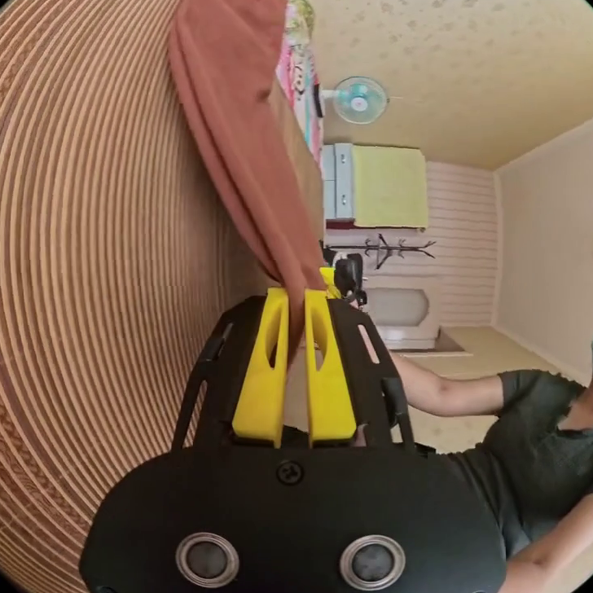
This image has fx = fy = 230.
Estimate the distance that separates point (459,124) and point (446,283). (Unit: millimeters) approx. 2888mm
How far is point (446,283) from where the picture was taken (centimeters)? approx. 390cm
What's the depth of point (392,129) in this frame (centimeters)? approx. 252cm
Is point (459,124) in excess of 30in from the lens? yes
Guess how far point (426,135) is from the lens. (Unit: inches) approx. 99in
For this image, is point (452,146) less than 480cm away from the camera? yes
